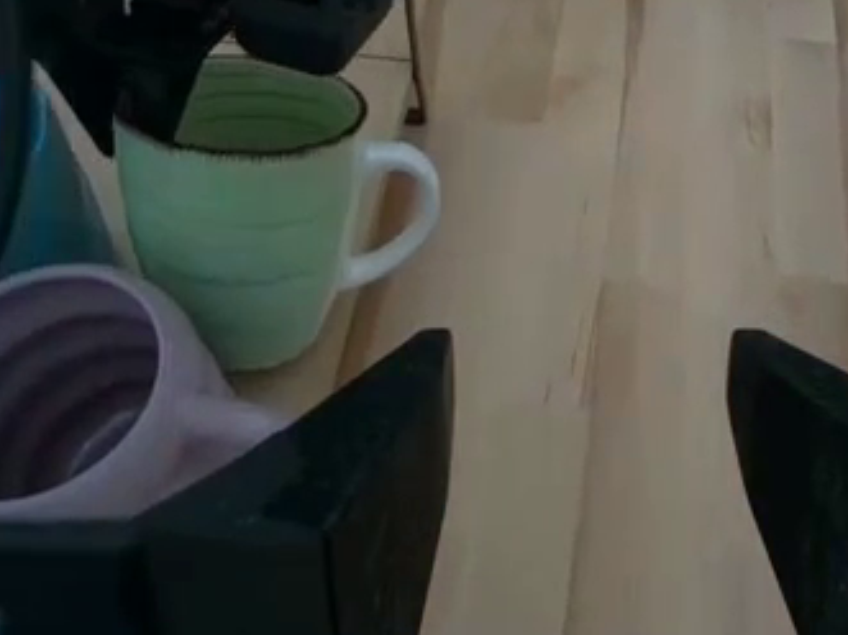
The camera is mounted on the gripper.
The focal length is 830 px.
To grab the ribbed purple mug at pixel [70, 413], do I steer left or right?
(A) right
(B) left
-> B
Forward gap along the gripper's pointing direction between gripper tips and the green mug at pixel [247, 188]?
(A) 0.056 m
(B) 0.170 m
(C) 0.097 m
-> B
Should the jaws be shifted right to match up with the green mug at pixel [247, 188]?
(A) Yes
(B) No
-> B
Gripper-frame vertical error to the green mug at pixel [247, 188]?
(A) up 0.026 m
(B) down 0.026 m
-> B
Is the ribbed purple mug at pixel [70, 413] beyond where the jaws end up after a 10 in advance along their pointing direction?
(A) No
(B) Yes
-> A
